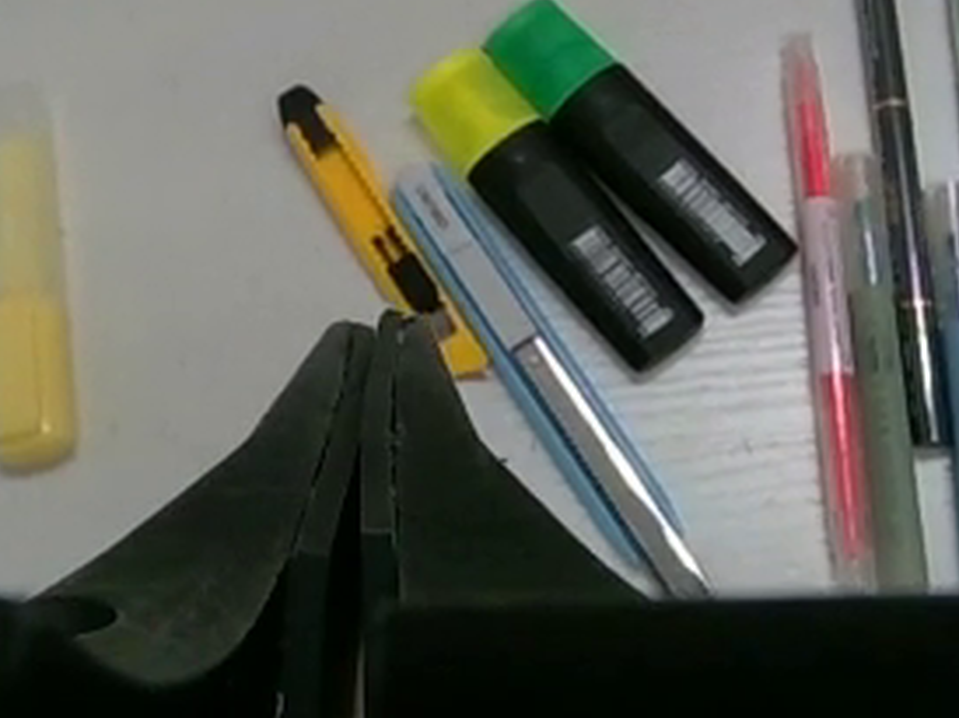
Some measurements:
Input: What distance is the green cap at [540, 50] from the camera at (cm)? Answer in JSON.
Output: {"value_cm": 39.4}
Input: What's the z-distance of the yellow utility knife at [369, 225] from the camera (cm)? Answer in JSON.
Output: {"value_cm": 39.4}
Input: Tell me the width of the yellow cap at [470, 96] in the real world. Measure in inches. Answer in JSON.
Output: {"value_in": 1.1}
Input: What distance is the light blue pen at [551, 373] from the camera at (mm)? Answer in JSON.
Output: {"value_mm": 366}
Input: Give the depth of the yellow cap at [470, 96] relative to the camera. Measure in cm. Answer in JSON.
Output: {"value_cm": 39.4}
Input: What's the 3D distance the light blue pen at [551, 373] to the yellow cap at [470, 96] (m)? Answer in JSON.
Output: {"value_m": 0.082}
